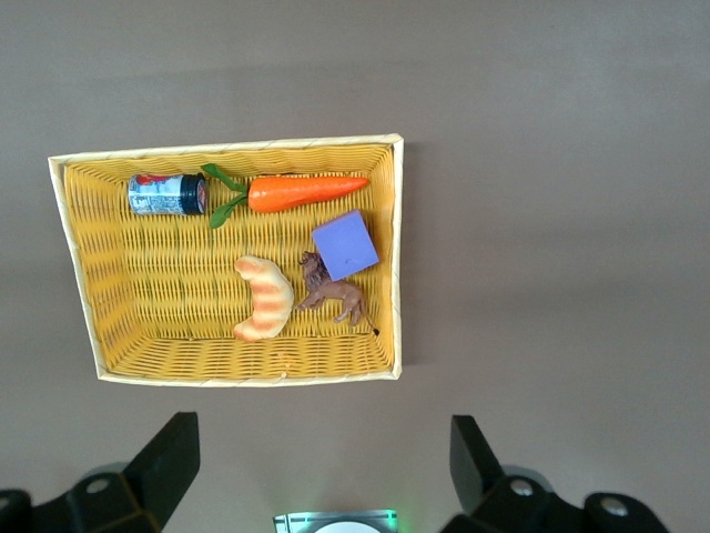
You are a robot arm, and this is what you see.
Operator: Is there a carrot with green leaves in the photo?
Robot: Yes, there is.
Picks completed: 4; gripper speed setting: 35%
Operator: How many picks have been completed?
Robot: 4 picks
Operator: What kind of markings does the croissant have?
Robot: It has browned stripes across a paler surface.
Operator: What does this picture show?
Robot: A yellow woven basket on a grey surface holds a toy carrot, a small jar-like container, a purple-blue block, a croissant and a toy lion, with black gripper parts at the bottom edge.
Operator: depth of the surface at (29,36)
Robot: The surface at (29,36) sits about 0.498 m away.
